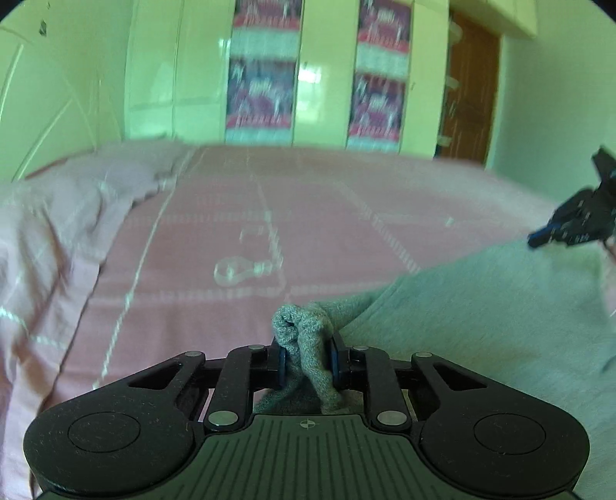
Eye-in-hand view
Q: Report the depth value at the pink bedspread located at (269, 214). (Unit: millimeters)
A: 348 mm
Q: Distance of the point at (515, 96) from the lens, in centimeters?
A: 200.6 cm
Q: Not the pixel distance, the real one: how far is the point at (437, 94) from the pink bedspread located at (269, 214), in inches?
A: 76.4 in
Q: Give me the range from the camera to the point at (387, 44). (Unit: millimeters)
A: 1351 mm
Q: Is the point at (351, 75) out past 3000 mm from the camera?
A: no
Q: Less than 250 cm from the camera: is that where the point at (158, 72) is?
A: yes
